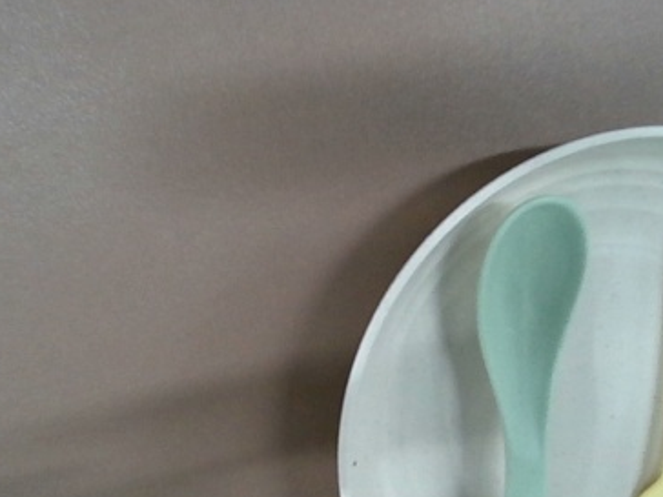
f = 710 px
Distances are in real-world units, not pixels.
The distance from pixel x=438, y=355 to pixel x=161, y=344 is 8.9 centimeters.
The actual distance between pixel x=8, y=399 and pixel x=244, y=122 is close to 10.8 centimeters.
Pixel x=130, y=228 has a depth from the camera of 21.2 centimeters.
